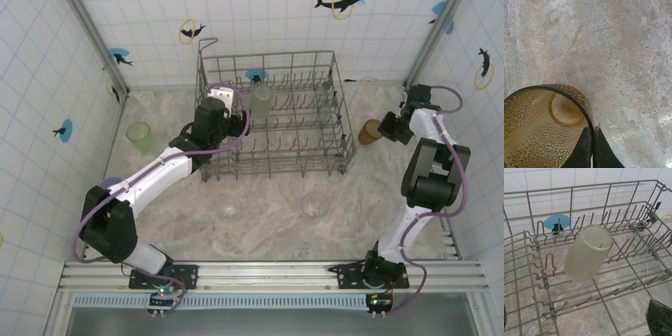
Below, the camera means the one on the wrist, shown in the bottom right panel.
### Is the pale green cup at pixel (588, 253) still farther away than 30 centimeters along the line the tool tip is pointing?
Nope.

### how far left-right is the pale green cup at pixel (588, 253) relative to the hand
About 21 millimeters right, I think.

